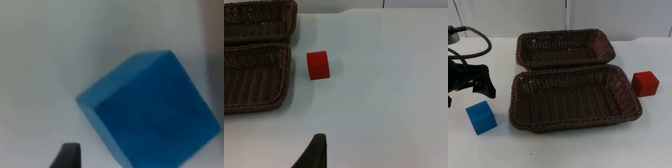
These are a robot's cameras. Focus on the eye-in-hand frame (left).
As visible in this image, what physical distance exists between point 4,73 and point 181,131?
0.102m

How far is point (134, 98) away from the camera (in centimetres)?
16.7

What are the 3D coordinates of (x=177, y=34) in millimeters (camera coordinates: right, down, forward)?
(42, -32, 226)

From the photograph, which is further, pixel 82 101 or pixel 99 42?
pixel 99 42

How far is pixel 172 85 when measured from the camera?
6.79 inches

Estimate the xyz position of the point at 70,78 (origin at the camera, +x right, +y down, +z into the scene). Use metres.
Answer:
(-0.025, -0.003, 0.207)

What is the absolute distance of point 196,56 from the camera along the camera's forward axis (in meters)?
0.230

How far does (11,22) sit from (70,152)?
0.379 feet

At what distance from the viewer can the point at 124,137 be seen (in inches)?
6.51

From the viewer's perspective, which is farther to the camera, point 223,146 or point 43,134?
point 223,146

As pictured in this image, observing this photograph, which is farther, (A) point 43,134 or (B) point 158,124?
(A) point 43,134

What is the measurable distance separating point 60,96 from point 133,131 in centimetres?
5.8

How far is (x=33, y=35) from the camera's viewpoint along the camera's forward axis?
20.0 cm

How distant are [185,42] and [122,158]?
9.0cm

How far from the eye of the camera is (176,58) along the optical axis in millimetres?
174

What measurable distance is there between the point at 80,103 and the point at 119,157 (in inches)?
1.41

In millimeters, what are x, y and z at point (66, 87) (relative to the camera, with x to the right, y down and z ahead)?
(-27, 2, 206)

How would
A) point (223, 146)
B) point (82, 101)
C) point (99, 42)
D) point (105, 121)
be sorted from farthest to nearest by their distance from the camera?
1. point (223, 146)
2. point (99, 42)
3. point (82, 101)
4. point (105, 121)

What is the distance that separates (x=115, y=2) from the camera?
21.4 cm

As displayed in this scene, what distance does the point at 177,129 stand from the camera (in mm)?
173

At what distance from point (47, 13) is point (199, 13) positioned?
0.100m

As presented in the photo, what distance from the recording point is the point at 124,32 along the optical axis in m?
0.216

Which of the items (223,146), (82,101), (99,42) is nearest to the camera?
(82,101)
